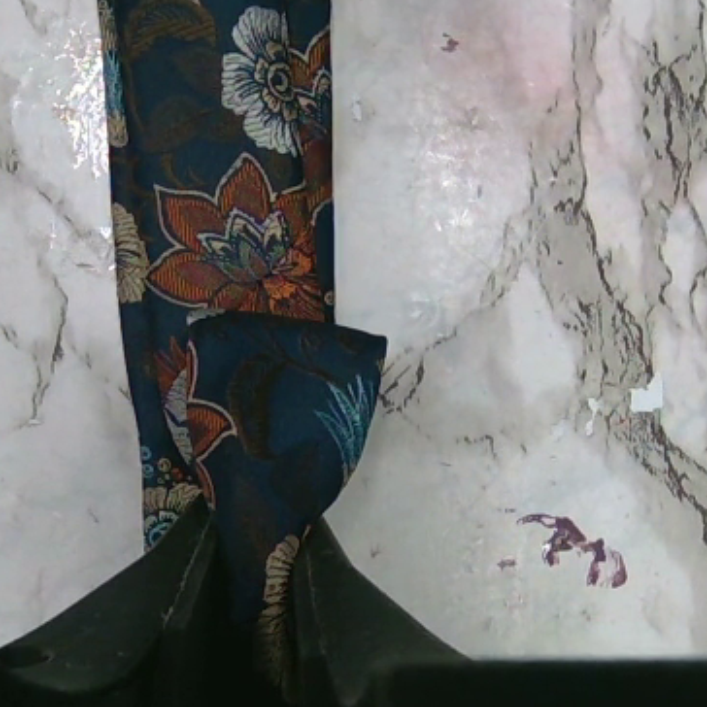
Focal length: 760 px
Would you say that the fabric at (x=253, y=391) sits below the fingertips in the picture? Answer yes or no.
no
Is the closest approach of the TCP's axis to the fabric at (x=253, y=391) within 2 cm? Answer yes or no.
no
